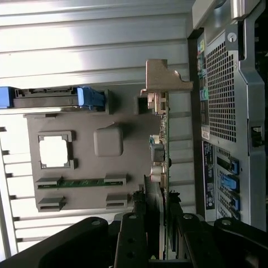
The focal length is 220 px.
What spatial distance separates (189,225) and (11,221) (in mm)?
401

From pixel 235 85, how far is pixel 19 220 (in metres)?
0.411

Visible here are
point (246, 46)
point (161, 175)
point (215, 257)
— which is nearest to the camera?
point (215, 257)

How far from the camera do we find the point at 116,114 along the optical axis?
0.363m

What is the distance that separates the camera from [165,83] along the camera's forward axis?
125 millimetres

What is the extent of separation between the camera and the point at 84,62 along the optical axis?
1.187 feet

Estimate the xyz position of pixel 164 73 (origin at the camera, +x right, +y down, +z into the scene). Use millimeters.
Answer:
(18, -35, 126)

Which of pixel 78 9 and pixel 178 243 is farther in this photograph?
pixel 78 9

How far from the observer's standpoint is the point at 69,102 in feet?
0.701

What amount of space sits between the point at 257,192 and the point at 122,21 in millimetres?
310

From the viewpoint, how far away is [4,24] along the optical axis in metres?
0.360

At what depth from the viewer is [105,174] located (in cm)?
37.4

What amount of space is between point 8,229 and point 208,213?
35.6cm

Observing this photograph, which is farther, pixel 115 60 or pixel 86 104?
pixel 115 60

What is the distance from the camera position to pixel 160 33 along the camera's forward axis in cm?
35.2

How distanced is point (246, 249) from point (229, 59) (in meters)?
0.199

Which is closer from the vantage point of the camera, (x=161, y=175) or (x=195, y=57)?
(x=161, y=175)

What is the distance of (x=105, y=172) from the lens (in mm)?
373

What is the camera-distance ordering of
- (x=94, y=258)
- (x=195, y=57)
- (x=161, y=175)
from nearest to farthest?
(x=94, y=258) → (x=161, y=175) → (x=195, y=57)

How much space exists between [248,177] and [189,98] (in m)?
0.186

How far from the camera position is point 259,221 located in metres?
0.209

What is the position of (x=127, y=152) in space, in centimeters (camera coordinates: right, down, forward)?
(-1.1, 3.1, 36.9)

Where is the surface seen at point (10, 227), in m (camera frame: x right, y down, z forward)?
(-0.220, 0.167, 0.398)
